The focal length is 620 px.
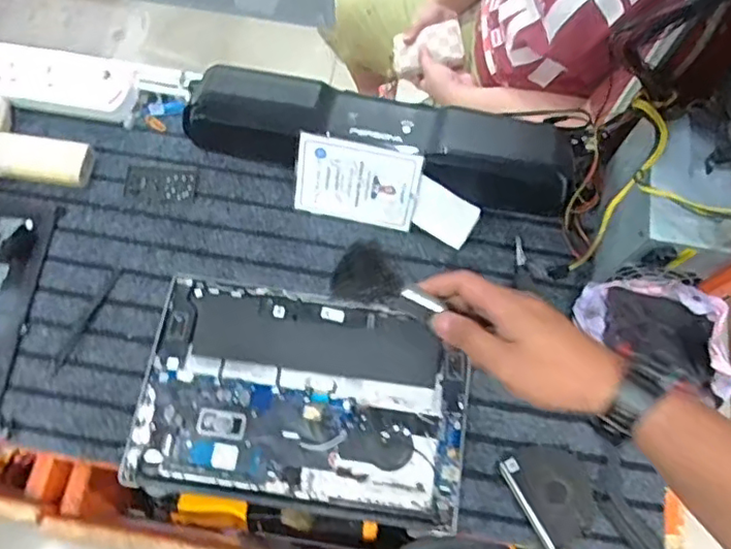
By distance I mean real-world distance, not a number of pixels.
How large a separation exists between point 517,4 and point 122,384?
27.66 inches

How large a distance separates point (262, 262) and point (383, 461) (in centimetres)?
24.8

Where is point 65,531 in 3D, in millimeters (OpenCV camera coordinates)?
(-289, 248, 602)

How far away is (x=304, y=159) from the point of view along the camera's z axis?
0.672 metres

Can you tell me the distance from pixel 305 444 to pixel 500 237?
1.008 feet

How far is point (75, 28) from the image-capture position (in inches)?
29.39

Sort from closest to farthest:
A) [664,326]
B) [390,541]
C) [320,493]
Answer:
[320,493] < [664,326] < [390,541]

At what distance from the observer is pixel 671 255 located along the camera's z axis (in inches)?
21.77

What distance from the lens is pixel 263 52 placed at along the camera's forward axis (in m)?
1.601

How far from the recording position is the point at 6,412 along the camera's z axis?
0.635 m

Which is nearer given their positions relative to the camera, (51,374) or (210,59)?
(51,374)

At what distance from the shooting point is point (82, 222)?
70.3cm

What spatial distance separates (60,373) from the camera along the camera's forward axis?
0.647 meters

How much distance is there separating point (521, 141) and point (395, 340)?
24.6 centimetres

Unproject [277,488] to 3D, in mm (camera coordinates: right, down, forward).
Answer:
(-85, 207, 602)

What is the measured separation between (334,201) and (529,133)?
0.221 metres

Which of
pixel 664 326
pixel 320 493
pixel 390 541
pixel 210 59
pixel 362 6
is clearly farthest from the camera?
pixel 210 59

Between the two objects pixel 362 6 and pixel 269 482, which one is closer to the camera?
pixel 269 482

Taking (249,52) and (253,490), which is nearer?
(253,490)

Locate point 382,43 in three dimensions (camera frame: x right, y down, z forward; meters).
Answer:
(0.031, -0.426, 1.153)

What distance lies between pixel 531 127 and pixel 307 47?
107.3 cm

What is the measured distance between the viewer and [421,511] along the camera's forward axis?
59.1 cm

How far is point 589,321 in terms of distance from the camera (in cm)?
66.7
